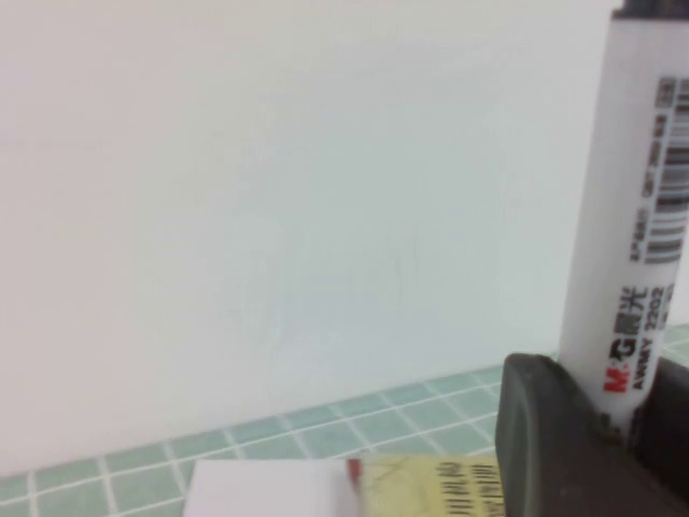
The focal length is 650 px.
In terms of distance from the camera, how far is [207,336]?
1.713 feet

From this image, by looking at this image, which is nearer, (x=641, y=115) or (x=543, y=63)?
(x=641, y=115)

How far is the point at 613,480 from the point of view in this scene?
0.07 meters

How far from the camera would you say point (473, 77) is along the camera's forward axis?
55.1 centimetres

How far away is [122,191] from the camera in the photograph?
0.46 meters

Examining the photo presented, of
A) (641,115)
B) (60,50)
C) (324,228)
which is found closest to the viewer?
(641,115)

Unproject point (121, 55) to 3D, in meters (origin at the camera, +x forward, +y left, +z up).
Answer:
(0.424, 0.140, 0.137)

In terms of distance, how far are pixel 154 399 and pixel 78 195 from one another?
0.567 feet

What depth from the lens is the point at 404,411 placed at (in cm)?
58.4

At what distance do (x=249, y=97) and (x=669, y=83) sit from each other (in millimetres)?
417

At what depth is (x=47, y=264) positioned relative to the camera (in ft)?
1.49

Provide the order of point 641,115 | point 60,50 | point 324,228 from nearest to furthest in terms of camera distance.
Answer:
1. point 641,115
2. point 60,50
3. point 324,228

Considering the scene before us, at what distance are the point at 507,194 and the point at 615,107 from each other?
0.53 metres

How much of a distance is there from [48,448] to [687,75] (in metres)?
0.52

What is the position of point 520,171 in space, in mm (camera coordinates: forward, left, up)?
(599, -167, 87)

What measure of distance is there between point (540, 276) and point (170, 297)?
0.36 meters

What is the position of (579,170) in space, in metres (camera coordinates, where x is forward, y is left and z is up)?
(0.630, -0.232, 0.093)

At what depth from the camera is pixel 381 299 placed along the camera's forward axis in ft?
1.90

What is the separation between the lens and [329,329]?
0.57 metres

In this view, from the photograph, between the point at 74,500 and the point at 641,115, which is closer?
the point at 641,115

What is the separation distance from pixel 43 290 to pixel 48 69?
14.9 centimetres

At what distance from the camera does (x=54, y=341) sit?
1.550ft
